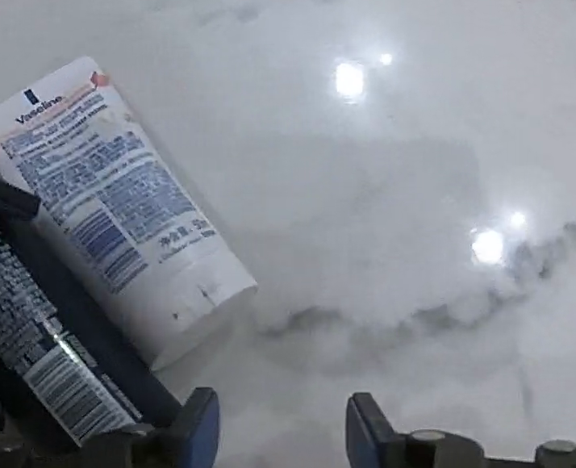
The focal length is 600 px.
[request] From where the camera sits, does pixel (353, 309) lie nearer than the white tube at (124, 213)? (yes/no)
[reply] no
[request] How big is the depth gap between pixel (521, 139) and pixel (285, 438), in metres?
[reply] 0.079 meters
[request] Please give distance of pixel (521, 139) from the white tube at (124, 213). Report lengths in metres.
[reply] 0.193 meters
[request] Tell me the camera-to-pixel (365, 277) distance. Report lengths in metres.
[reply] 0.226 meters
